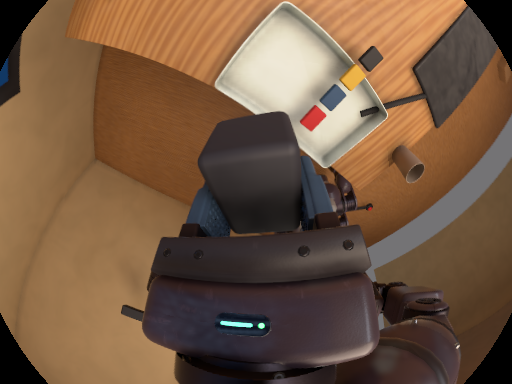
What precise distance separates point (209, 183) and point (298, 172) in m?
0.046

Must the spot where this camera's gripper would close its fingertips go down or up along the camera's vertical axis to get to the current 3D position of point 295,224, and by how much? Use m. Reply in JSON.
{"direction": "down", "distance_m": 0.031}

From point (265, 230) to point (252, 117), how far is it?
0.252ft

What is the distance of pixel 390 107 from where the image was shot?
27.0cm

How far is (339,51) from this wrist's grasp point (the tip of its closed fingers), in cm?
28.3

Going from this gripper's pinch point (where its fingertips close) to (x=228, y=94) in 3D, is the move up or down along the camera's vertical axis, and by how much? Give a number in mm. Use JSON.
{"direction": "up", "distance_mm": 163}

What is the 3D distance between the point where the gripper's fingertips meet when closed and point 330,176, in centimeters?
142.4

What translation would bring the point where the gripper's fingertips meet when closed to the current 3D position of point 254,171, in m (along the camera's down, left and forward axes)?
(-0.001, 0.005, -0.051)

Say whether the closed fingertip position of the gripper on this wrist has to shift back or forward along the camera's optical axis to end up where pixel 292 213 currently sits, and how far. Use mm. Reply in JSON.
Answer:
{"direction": "back", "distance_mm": 28}

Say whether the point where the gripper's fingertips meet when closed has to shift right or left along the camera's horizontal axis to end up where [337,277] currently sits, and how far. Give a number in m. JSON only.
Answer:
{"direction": "right", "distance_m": 0.025}

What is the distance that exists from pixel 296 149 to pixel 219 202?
5.3 centimetres

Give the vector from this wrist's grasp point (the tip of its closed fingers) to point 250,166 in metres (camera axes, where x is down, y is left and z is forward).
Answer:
(-0.003, 0.007, -0.053)

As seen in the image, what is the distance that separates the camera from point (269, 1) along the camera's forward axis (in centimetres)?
16.0

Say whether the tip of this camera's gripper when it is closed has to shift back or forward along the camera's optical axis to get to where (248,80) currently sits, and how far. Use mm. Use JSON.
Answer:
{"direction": "forward", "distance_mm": 147}

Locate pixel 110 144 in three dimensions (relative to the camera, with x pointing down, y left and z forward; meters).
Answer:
(-0.454, 1.391, 1.166)

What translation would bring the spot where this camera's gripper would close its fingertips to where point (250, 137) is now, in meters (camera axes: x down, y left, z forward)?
(-0.018, 0.007, -0.050)

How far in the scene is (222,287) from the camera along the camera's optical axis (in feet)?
0.181

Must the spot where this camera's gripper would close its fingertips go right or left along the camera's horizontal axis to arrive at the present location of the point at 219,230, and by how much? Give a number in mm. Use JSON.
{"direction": "left", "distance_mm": 27}

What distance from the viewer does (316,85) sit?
27.5cm

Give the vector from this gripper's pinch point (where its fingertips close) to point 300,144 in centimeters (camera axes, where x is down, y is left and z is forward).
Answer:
(-9.3, -9.1, 21.6)
